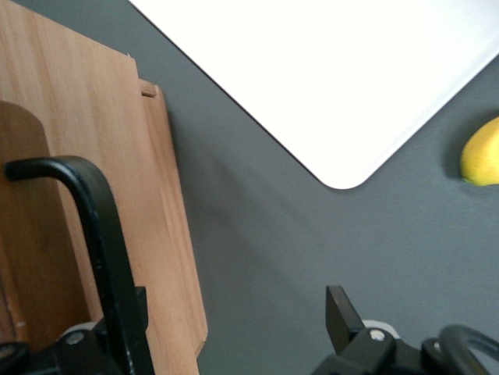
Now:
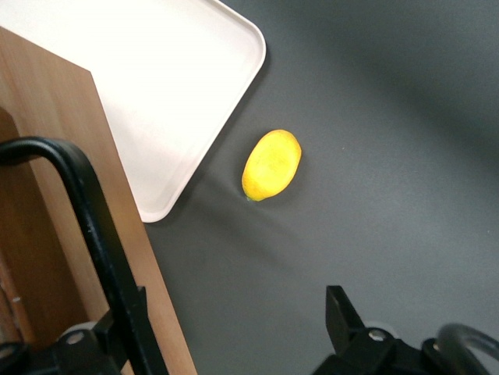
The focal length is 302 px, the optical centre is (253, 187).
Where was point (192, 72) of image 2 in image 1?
[426, 30]
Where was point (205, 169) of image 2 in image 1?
[411, 143]
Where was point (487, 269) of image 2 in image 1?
out of view
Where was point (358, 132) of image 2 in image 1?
out of view
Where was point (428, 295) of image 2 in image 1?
out of view
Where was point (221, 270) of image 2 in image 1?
[401, 255]
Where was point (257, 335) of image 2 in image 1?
[424, 329]
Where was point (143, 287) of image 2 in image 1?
on the gripper
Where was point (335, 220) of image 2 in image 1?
out of view
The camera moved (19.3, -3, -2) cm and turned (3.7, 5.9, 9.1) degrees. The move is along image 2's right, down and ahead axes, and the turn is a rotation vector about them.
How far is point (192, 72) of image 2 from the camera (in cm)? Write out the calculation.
Same point in image 1: (426, 30)
Lens distortion: small
With the camera's turn undone = (426, 30) rotated by (-3.7, -5.9, -9.1) degrees = (359, 40)
Parallax in x = 359 - 192 = 167 px
Pixels from centre = 359 - 253 = 106 px
Depth = (focal length * move right - pixels from centre * move ahead) / parallax = (302 * 19.3 - 106 * (-2)) / 167 = (5828.6 - (-212)) / 167 = 6040.6 / 167 = 36.2 cm
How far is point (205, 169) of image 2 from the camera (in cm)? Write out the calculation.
Same point in image 1: (411, 143)
Lens distortion: small
With the camera's turn undone = (411, 143) rotated by (-3.7, -5.9, -9.1) degrees = (365, 144)
Parallax in x = 365 - 205 = 160 px
Pixels from centre = 365 - 253 = 112 px
Depth = (focal length * move right - pixels from centre * move ahead) / parallax = (302 * 19.3 - 112 * (-2)) / 160 = (5828.6 - (-224)) / 160 = 6052.6 / 160 = 37.8 cm
